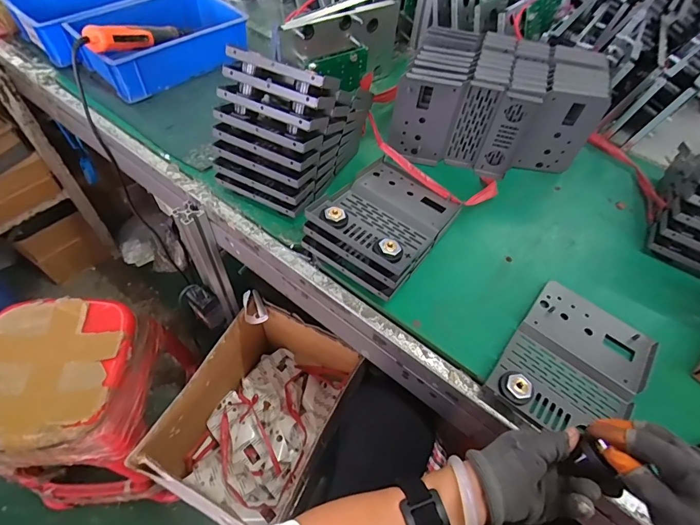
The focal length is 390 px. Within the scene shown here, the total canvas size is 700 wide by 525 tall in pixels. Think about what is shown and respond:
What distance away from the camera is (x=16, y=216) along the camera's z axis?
3.525 feet

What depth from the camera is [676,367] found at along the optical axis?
517 mm

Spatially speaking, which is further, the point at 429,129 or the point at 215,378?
the point at 215,378

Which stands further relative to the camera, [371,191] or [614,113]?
[614,113]

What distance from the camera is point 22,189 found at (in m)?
1.045

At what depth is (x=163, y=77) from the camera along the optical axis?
74.9cm

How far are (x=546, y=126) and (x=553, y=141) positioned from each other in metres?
0.036

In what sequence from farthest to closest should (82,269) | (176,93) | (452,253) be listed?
(82,269)
(176,93)
(452,253)

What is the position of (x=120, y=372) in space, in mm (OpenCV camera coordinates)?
(-430, 205, 732)

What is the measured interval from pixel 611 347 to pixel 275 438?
2.308ft

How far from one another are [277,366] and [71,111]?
71.8cm

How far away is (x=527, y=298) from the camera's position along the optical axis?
556 mm

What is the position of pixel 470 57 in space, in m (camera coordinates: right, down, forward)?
(0.192, -0.327, 0.625)

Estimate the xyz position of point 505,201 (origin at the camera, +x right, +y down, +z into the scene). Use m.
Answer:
(0.263, -0.103, 0.661)

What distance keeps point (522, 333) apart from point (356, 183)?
12.47 inches

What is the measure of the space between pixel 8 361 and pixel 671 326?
1.114 metres

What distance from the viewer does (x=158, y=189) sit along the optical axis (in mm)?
714

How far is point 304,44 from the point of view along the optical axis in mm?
691

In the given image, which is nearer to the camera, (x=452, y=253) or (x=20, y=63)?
(x=452, y=253)

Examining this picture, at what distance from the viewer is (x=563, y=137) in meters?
0.646

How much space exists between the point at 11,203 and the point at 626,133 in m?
1.468

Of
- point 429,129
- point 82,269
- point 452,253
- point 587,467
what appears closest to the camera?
point 587,467

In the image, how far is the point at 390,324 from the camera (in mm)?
520
